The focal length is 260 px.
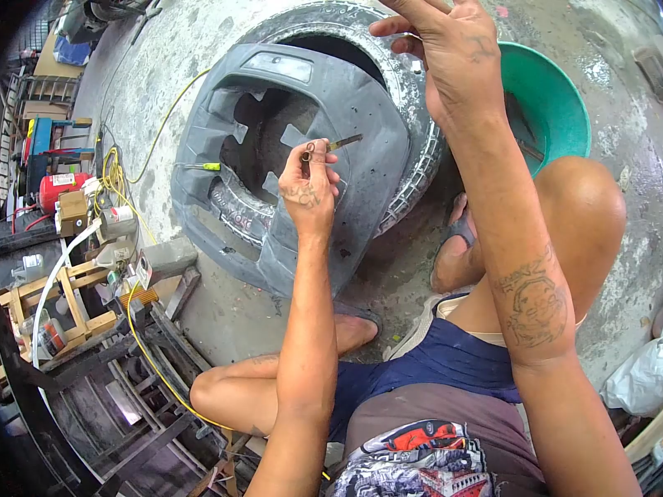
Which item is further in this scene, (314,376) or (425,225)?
(425,225)

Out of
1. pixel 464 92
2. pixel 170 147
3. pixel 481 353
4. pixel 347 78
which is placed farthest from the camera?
pixel 170 147

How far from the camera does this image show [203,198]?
0.55 meters

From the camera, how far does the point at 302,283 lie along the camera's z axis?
0.33 m

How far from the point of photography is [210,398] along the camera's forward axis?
390mm

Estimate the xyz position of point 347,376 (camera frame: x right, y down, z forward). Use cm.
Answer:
(2.9, 25.5, 46.3)

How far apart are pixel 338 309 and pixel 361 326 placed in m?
0.09

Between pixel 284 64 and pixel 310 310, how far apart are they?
40.6cm

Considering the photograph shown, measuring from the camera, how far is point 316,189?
319 millimetres

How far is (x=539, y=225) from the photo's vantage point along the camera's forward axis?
13.9cm

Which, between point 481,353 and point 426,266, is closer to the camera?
point 481,353

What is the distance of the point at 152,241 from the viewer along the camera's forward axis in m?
1.06

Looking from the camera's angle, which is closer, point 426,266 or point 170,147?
point 426,266

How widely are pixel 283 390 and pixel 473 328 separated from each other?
0.899ft

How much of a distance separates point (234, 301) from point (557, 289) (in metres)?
0.95

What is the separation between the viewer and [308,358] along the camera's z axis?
1.019 ft

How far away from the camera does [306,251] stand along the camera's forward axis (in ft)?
1.07

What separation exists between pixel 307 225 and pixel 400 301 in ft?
1.47

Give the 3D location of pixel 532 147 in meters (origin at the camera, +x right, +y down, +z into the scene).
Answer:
(0.429, -0.221, 0.390)

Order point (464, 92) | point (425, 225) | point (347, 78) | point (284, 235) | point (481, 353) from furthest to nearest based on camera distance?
1. point (425, 225)
2. point (284, 235)
3. point (347, 78)
4. point (481, 353)
5. point (464, 92)

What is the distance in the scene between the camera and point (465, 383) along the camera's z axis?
29.2 cm

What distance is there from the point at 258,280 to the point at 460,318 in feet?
1.21

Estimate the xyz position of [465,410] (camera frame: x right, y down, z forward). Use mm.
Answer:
(178, 223, 260)
